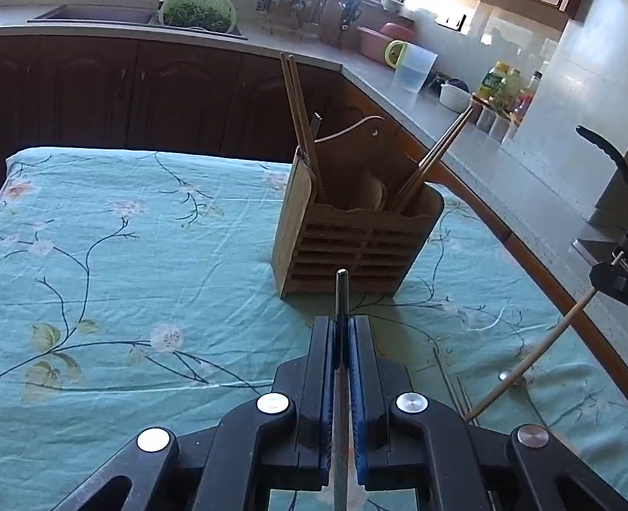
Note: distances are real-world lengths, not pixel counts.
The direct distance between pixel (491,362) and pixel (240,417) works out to 0.411 m.
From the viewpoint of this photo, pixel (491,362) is 0.411 m away.
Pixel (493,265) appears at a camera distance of 0.583 m.
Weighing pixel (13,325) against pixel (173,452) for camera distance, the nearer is pixel (173,452).
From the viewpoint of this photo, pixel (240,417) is 0.075 m away.
